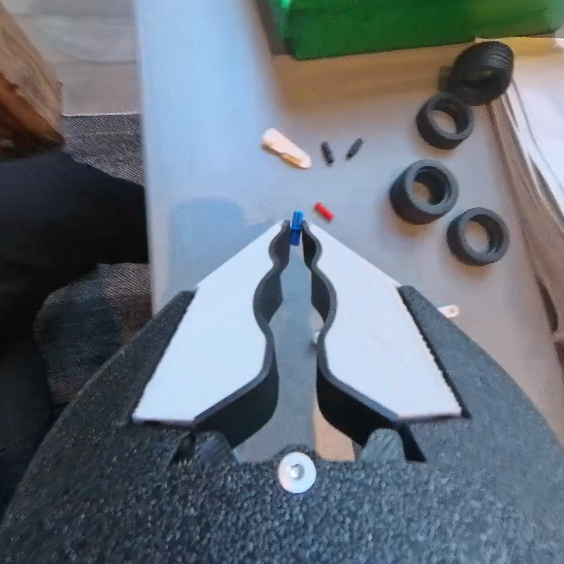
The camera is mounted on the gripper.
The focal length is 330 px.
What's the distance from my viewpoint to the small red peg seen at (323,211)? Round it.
23 cm

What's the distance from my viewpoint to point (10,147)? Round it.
88 cm

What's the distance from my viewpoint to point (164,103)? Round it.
23 cm

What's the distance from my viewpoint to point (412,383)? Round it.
7 cm

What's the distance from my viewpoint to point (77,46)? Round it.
96 cm

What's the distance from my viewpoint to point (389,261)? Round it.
24 cm

